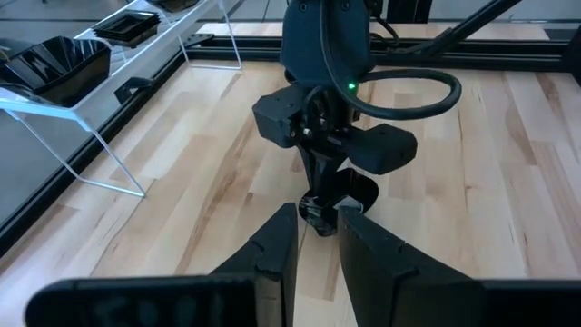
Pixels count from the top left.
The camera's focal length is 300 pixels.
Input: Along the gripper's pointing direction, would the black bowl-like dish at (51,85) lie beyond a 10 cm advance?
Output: Yes.
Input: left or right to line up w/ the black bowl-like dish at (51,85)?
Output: Left.
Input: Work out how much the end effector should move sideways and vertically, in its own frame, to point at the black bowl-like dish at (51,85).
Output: Left 22.9 cm, up 3.4 cm.
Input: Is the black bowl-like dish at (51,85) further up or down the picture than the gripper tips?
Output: Up.
